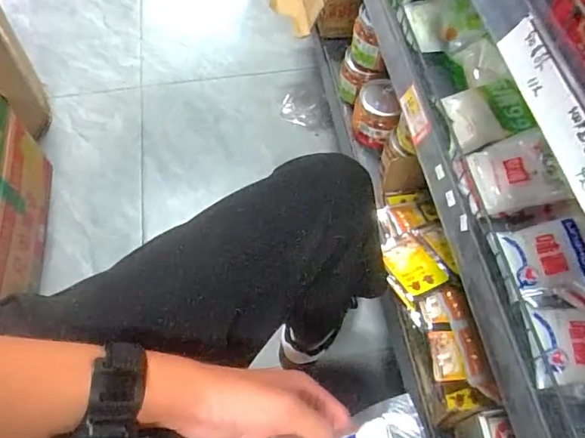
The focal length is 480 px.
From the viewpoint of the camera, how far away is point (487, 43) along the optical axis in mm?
692

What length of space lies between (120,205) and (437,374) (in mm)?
807

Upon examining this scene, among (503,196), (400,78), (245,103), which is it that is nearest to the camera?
(503,196)

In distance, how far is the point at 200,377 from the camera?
35.4cm

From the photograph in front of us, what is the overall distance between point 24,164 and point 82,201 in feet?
0.512

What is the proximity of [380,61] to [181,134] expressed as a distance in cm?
56.2

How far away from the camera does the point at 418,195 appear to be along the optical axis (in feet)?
2.879

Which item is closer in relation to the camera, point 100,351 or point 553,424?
point 100,351

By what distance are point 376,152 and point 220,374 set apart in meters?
0.679

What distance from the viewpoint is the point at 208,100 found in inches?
51.26

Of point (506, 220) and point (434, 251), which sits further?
point (434, 251)

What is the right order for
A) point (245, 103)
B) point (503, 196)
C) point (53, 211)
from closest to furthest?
point (503, 196), point (53, 211), point (245, 103)

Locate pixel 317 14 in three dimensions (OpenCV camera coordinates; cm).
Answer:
(5.5, -44.4, 105.0)

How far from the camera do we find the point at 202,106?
1.282 meters

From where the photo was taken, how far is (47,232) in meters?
1.098

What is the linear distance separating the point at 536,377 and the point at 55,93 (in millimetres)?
1356

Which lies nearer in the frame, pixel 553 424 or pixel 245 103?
pixel 553 424

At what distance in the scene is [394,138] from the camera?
88.8cm

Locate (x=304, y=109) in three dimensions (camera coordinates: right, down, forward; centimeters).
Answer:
(3.0, -28.3, 124.3)

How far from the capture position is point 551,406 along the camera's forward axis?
0.496 meters

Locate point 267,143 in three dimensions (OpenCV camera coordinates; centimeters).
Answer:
(-6.3, -18.6, 119.7)

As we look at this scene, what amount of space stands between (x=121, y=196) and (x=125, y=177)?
0.063 m

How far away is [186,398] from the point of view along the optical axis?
0.349 metres
